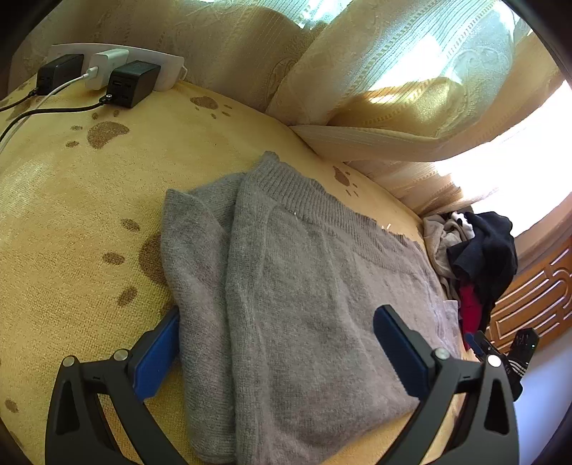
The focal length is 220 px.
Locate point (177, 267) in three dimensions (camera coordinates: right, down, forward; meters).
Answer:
(-0.055, 0.012, 0.107)

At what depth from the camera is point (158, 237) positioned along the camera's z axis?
0.125 meters

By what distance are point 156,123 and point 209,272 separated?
0.172 m

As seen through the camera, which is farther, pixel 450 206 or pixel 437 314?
pixel 450 206

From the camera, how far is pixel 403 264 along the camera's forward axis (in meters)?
0.278

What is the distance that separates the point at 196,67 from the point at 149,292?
0.312 m

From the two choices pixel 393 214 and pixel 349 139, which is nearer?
pixel 349 139

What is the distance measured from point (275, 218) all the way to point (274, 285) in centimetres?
5.8

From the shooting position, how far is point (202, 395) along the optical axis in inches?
2.98

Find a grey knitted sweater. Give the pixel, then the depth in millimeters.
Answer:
(304, 293), 145 millimeters

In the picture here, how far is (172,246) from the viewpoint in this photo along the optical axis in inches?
4.36

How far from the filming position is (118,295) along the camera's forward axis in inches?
3.67

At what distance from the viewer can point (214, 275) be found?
0.117 metres

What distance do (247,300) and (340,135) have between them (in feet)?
0.854

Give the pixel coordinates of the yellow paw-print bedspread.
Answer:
(72, 222)

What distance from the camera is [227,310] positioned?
10.9cm

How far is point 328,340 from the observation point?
13.5 centimetres

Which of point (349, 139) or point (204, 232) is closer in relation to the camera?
point (204, 232)

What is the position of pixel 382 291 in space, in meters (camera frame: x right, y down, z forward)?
(0.105, 0.049, 0.207)
